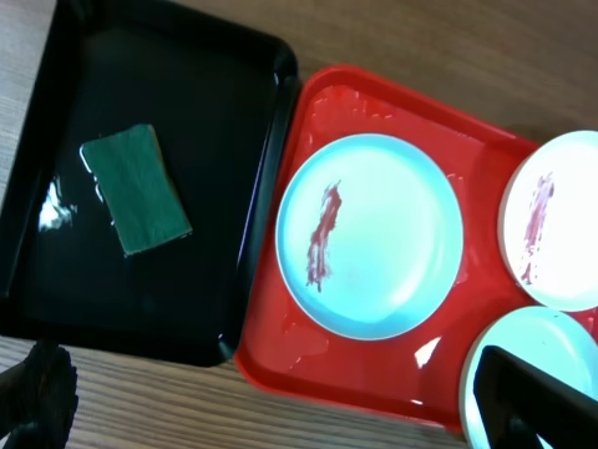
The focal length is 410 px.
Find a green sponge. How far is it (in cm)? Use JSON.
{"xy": [135, 188], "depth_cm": 30.9}
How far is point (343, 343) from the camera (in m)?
0.378
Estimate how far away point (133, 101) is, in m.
0.338
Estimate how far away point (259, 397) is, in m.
0.360
